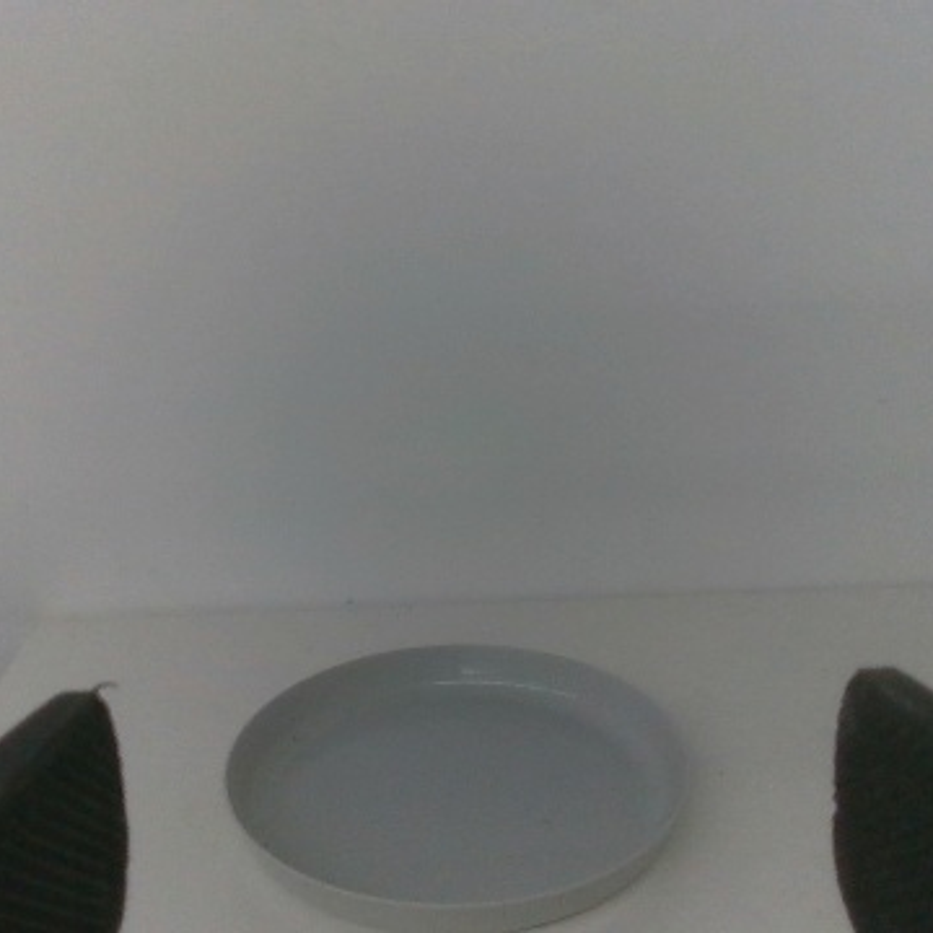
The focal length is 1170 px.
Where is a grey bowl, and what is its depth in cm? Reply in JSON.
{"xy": [460, 773], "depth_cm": 48.7}
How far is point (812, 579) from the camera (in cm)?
66.1
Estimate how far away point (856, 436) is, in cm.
63.4
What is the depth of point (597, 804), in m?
0.463
